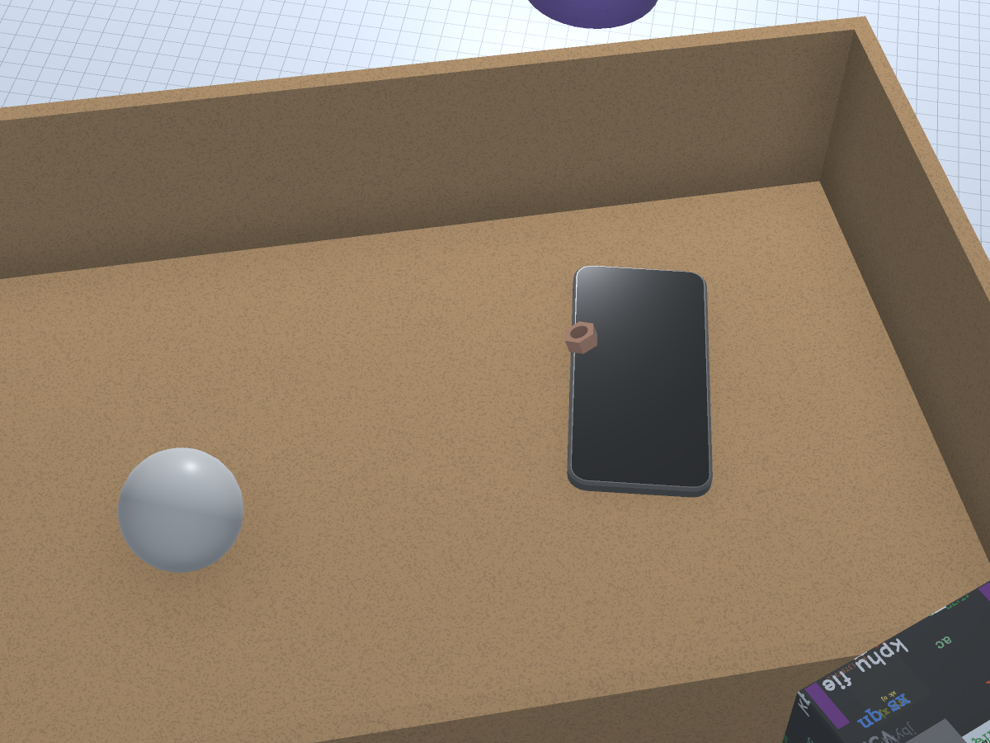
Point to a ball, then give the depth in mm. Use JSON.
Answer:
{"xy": [180, 510], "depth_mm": 924}

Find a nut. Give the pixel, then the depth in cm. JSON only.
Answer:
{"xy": [581, 338], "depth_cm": 105.2}

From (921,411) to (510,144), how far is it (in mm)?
272

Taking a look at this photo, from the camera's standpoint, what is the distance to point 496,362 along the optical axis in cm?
106.4

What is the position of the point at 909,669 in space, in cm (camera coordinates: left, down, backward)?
(-15.0, 10.8, -70.0)

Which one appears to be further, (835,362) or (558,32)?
(558,32)

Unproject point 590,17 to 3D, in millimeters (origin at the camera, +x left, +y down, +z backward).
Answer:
(-61, -228, -1247)

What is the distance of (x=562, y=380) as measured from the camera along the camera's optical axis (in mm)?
1057

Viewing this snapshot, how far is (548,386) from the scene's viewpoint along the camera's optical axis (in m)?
1.054

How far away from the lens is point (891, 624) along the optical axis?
0.962 metres

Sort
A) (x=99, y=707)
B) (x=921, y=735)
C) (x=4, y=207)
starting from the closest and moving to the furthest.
(x=921, y=735), (x=99, y=707), (x=4, y=207)

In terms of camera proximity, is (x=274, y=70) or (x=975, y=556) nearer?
(x=975, y=556)

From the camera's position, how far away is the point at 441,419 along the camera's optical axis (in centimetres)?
103.6

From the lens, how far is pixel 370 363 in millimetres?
1060

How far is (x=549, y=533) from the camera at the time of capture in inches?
38.99

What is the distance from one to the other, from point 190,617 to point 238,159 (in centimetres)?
26.0

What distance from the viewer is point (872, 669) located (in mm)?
699

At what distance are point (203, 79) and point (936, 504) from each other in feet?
1.716

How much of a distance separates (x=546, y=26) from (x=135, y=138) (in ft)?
1.091
